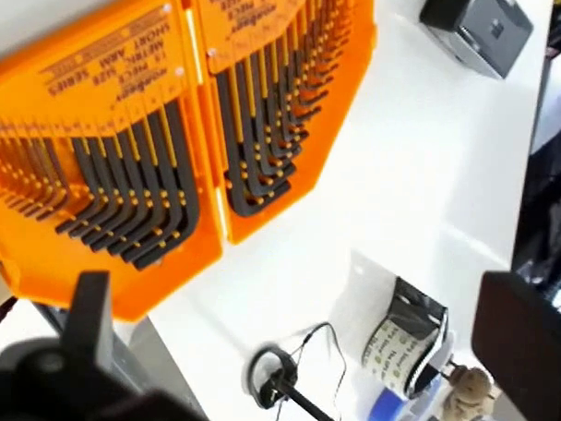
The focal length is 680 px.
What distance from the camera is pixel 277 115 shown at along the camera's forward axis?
0.42m

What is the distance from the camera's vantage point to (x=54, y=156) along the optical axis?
0.31 meters

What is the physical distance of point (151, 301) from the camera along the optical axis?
418mm

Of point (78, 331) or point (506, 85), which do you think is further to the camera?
point (506, 85)

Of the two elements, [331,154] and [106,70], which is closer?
[106,70]

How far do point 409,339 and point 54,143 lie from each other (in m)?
0.50

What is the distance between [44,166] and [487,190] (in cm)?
57.4

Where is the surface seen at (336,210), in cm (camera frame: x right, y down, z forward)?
(4.3, 0.0, 56.3)

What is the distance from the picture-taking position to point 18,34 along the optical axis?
28.3 centimetres

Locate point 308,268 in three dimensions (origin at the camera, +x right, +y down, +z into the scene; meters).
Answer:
(0.022, 0.048, 0.578)

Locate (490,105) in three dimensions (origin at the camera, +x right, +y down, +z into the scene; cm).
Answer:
(19.0, -9.7, 67.3)

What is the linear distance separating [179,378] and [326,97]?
0.814 ft

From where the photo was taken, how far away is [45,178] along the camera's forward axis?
31.3cm

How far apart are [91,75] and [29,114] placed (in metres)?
0.03

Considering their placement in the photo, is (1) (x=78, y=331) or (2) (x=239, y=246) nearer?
(1) (x=78, y=331)

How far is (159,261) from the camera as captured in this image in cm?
40.7

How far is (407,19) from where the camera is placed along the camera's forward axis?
0.50m

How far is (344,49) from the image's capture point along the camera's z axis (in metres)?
0.44

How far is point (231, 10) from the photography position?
0.35 m

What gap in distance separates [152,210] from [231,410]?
0.954 feet

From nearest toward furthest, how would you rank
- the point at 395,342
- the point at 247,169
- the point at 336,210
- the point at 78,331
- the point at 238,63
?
1. the point at 78,331
2. the point at 238,63
3. the point at 247,169
4. the point at 336,210
5. the point at 395,342

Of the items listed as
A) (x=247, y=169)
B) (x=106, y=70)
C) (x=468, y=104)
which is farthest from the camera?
(x=468, y=104)

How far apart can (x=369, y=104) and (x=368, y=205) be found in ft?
0.36
